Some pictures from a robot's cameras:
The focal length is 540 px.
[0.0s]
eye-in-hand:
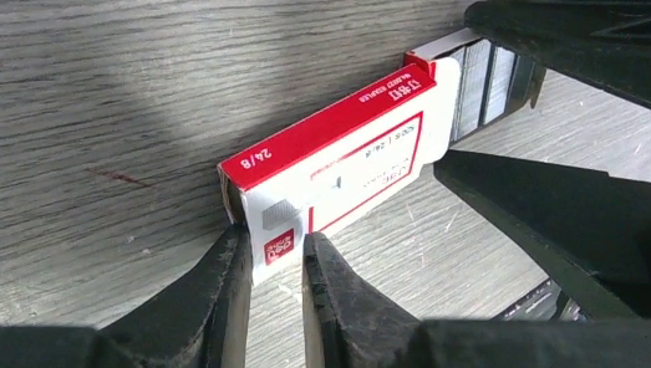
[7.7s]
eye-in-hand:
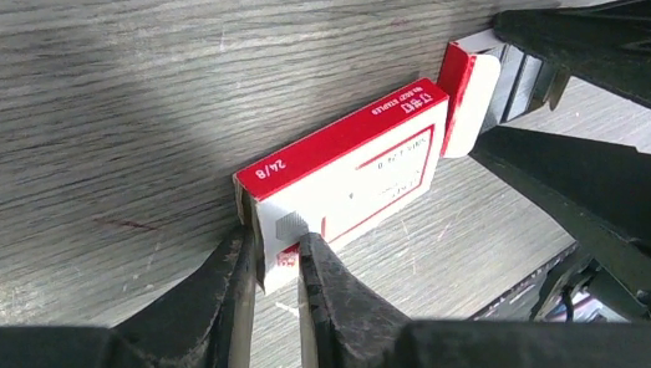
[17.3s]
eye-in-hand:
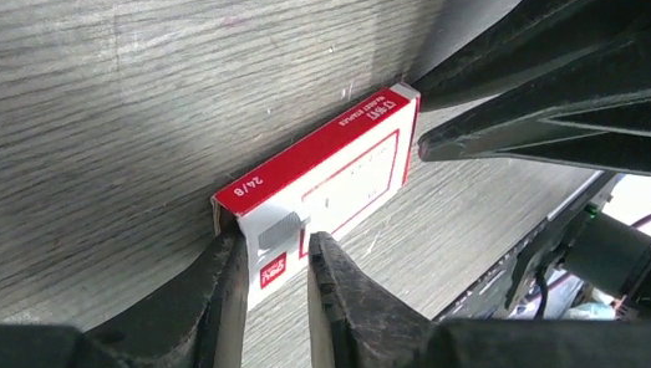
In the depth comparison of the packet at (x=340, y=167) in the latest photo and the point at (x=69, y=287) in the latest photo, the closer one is the point at (x=69, y=287) in the latest photo.
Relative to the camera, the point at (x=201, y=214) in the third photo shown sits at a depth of fourteen centimetres.
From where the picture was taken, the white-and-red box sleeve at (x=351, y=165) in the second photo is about fifteen centimetres away.
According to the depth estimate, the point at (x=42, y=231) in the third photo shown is ten centimetres from the camera.
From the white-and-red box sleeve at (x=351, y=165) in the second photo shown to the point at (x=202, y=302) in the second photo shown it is seven centimetres.
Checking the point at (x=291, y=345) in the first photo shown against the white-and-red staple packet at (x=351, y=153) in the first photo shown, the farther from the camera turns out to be the point at (x=291, y=345) in the first photo shown.
